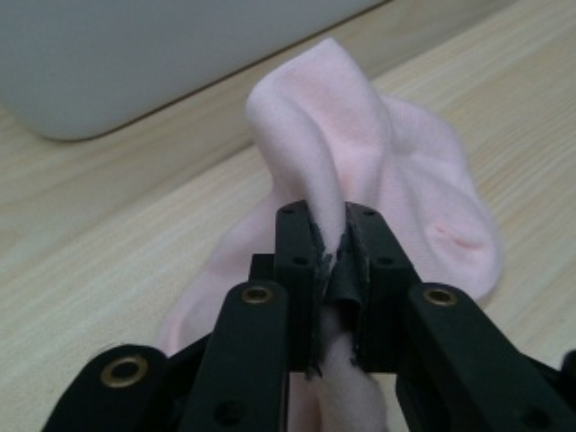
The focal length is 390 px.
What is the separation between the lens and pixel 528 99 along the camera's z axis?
7.27 inches

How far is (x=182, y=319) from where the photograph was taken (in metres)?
0.12

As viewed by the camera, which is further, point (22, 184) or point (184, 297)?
point (22, 184)

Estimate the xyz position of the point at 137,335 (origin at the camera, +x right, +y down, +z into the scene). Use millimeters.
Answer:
(-50, 40, 129)

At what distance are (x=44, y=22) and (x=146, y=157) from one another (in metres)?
0.06

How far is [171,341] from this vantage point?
11.2 cm

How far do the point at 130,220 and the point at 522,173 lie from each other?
0.16 meters

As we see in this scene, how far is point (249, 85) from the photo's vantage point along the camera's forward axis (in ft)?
0.61

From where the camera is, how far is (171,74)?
0.543ft

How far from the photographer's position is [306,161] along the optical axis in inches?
3.93

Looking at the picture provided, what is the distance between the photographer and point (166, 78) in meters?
0.17

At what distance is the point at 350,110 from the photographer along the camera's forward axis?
0.381 feet

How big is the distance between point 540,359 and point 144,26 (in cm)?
17.8

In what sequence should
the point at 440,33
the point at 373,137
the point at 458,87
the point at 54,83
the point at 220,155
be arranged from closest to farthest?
the point at 373,137 < the point at 54,83 < the point at 220,155 < the point at 458,87 < the point at 440,33

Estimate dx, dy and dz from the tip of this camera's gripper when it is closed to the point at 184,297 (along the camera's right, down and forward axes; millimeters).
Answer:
(-45, 20, 16)

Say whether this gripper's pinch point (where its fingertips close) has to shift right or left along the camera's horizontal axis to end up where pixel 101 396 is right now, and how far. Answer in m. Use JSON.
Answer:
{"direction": "left", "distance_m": 0.036}

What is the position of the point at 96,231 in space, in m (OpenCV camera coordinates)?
(-0.073, 0.006, 0.148)

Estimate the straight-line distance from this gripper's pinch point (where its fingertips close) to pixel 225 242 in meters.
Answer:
0.04

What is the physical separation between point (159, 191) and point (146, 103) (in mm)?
42

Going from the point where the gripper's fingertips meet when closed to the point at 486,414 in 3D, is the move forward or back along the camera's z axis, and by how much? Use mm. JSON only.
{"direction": "back", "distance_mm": 67}

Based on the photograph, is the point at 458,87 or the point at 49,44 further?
the point at 458,87

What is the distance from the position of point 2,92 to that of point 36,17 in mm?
39

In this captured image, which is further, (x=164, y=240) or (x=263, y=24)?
(x=263, y=24)

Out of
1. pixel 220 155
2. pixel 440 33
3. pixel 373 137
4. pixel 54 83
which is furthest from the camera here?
pixel 440 33

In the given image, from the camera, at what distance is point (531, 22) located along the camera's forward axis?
214 mm

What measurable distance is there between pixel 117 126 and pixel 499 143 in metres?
0.17

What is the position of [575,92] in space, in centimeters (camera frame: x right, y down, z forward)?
(14.0, -6.0, 18.8)
